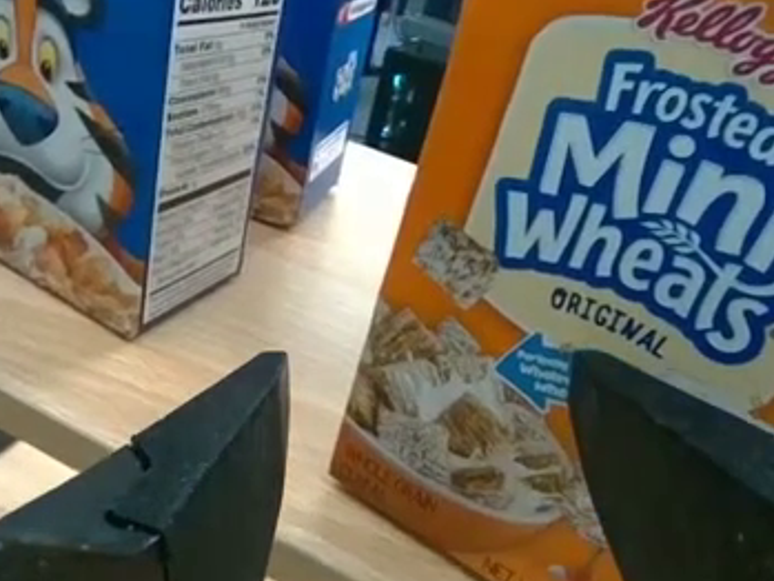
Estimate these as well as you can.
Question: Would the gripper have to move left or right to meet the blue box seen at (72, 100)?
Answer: left

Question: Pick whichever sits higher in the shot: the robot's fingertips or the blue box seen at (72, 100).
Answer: the blue box seen at (72, 100)

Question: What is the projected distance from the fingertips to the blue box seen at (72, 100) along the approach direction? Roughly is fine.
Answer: 0.06 m

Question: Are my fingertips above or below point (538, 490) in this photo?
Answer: above

